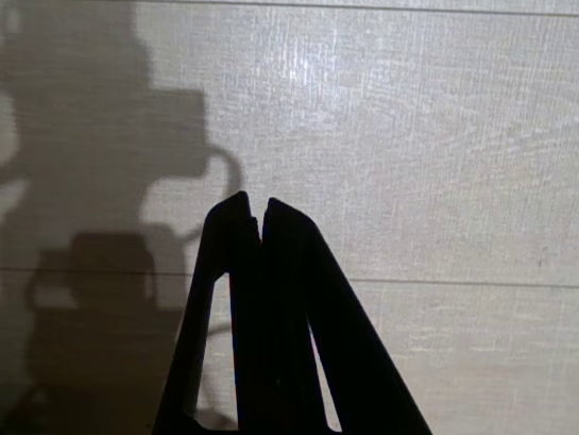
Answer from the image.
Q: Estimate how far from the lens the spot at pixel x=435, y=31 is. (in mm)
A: 497 millimetres.
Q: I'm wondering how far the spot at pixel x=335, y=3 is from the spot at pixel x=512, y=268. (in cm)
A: 23.9 centimetres.
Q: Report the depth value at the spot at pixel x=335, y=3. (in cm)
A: 48.5 centimetres.
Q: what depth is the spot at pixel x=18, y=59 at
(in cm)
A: 46.9 centimetres.
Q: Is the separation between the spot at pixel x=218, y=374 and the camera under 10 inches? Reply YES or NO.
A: NO.
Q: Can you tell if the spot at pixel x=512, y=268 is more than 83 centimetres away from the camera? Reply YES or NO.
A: NO.
